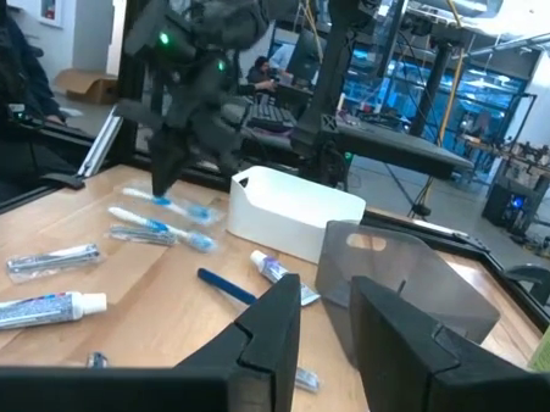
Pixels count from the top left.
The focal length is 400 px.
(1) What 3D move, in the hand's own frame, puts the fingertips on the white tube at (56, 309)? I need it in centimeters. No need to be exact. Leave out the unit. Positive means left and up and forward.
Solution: (21, -13, 18)
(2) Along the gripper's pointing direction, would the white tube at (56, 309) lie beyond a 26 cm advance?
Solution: no
